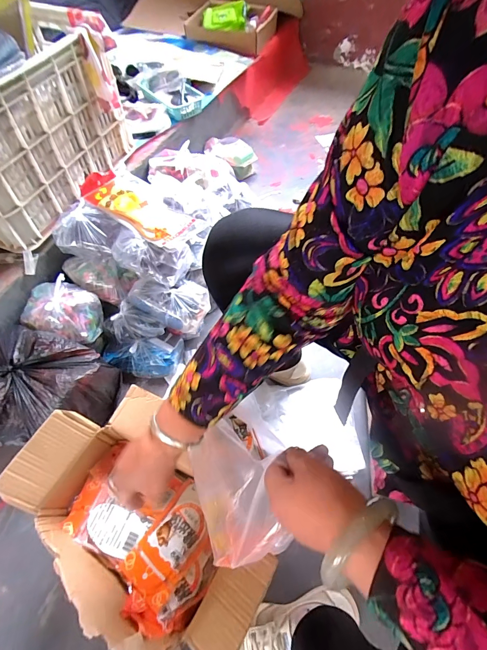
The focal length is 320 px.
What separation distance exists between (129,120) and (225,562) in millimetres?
1296

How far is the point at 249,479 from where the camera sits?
378mm

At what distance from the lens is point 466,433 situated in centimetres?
20.3

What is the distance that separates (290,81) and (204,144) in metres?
0.797

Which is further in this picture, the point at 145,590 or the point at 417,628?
the point at 145,590

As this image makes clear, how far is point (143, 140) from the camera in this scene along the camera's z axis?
1.055 meters

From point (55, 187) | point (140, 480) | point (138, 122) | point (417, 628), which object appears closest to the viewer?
point (417, 628)

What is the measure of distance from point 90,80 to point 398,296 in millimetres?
943

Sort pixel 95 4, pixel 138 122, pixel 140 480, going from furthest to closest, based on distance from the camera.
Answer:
pixel 95 4 > pixel 138 122 > pixel 140 480

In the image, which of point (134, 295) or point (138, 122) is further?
point (138, 122)

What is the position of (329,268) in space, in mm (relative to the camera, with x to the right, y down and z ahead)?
(69, -46, 259)

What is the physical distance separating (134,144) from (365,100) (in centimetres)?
103.7

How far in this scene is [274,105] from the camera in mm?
1650

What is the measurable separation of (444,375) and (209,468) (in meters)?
0.365

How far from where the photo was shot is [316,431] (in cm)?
71.9

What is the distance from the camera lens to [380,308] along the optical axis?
0.240 meters

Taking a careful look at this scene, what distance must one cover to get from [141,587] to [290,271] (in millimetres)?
485

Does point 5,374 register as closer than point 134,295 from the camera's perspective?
Yes

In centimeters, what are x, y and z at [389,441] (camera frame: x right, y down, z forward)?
(15.6, 12.4, 34.6)

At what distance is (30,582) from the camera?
1.951 ft

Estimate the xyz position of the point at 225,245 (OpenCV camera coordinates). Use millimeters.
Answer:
(-23, -100, 411)

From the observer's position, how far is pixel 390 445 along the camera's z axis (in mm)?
347

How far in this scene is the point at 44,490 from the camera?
18.90 inches
